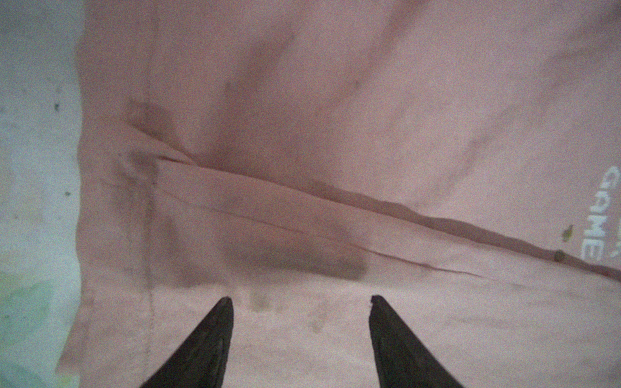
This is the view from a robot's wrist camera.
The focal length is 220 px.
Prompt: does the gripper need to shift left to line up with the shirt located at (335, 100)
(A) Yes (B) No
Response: B

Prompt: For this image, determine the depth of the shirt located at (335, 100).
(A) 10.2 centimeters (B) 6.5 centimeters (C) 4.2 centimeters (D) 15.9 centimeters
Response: A

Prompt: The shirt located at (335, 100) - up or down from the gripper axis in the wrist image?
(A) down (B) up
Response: B

